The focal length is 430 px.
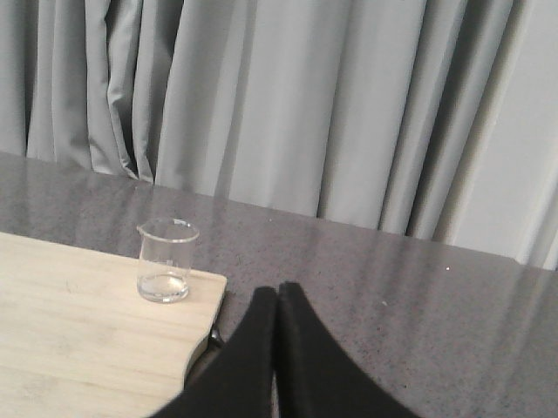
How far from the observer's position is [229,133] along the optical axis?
0.75 metres

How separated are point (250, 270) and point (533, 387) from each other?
302 mm

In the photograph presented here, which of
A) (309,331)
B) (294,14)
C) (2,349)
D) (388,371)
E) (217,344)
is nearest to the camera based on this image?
(309,331)

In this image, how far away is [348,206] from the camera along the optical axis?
760mm

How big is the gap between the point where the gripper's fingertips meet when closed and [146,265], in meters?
0.27

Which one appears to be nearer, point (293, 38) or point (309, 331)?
point (309, 331)

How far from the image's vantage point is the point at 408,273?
59.6 centimetres

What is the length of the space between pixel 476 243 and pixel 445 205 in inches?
3.24

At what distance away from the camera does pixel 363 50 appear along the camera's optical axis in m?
0.69

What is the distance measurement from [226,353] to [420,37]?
27.71 inches

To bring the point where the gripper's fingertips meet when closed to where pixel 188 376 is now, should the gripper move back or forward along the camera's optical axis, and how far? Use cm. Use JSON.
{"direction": "forward", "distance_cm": 19.6}

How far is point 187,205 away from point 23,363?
426mm

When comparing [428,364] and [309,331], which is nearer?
[309,331]

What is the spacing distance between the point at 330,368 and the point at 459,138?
0.72m

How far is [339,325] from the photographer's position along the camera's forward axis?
0.43 meters

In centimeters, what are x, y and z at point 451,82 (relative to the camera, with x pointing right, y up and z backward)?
(27.8, 19.3, -70.5)

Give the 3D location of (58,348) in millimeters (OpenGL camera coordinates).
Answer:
(-150, -101, -291)

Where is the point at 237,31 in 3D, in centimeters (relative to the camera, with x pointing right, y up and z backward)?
(-7.4, 27.9, -71.3)

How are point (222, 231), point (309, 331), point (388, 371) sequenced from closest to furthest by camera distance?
point (309, 331) < point (388, 371) < point (222, 231)

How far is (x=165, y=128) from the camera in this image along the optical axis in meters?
0.72

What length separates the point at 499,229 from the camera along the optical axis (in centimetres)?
74.1

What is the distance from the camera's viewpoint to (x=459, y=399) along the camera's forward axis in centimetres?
35.4

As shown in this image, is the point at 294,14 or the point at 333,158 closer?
the point at 294,14

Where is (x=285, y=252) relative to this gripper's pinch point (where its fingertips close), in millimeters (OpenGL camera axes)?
(4, -40, -466)

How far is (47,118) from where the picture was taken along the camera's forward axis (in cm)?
73.7

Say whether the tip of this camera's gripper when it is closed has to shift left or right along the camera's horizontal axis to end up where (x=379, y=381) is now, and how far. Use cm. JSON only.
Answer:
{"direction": "right", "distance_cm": 8.0}
